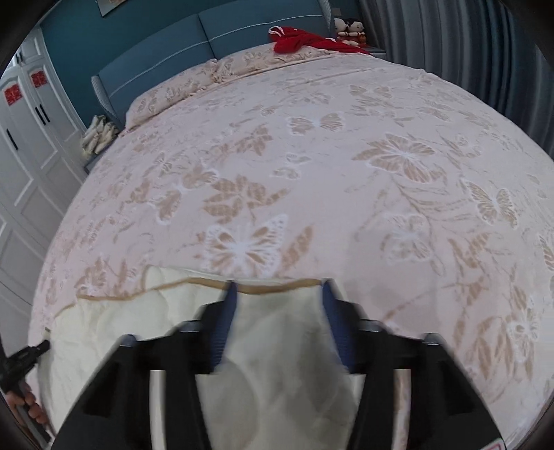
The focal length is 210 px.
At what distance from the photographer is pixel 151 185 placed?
1.387ft

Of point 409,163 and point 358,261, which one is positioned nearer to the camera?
point 358,261

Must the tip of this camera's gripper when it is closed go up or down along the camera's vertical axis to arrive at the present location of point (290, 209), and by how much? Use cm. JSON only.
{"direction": "up", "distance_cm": 6.6}

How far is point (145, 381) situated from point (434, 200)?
1.018 ft

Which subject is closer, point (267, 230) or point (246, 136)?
point (267, 230)

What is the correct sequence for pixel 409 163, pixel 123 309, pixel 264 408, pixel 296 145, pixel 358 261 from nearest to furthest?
pixel 264 408 < pixel 358 261 < pixel 123 309 < pixel 409 163 < pixel 296 145

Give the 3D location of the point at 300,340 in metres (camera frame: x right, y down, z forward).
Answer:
(0.018, 0.092, 0.166)

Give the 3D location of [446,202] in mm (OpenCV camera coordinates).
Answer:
(213, -39, 210)

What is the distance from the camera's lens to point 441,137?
28.8cm

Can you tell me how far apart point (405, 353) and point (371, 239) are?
0.17 metres

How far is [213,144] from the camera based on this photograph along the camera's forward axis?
44.6 cm

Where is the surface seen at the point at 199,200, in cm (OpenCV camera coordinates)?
(-12.8, -5.3, 32.8)

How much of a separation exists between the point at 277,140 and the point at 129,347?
0.39 m

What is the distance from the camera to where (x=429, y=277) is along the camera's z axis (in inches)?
6.60

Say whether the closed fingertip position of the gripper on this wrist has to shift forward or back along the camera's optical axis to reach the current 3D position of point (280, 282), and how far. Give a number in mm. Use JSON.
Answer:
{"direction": "forward", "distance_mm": 78}

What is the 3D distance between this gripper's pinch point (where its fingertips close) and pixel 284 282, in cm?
7.9

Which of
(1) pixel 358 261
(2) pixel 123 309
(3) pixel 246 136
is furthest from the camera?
(3) pixel 246 136

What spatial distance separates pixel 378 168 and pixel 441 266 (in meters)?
0.17

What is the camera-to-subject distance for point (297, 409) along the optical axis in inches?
5.16

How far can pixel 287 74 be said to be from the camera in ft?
2.52

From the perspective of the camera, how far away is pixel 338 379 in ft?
0.46

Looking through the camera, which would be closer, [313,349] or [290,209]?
[313,349]

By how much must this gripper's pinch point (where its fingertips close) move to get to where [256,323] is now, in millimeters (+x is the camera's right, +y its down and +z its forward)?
(-21, 46, 53)

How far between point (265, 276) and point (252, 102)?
586 millimetres

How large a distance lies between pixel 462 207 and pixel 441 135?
19.9 centimetres

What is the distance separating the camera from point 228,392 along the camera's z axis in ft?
0.49

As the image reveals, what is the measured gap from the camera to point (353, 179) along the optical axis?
27.2cm
